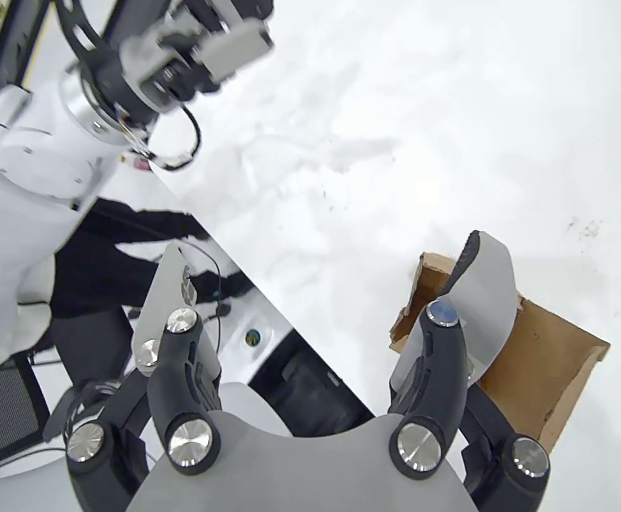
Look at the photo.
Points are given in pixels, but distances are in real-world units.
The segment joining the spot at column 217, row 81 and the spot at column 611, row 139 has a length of 33.0 cm.
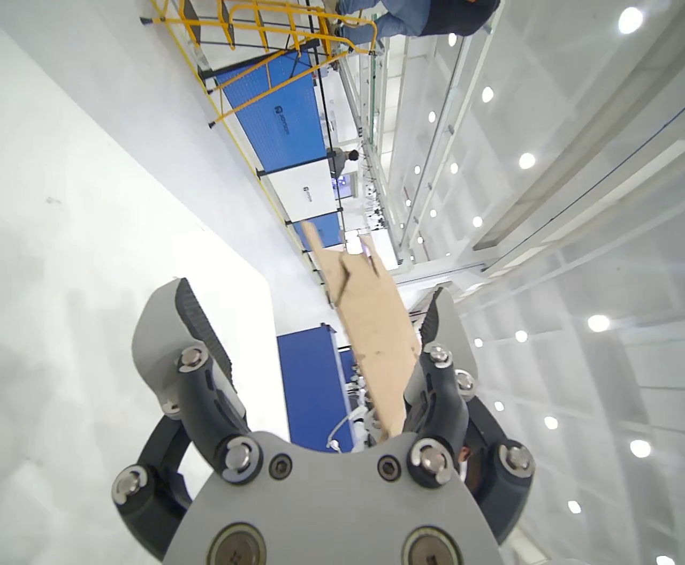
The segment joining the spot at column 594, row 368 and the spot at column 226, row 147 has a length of 566.2 cm.
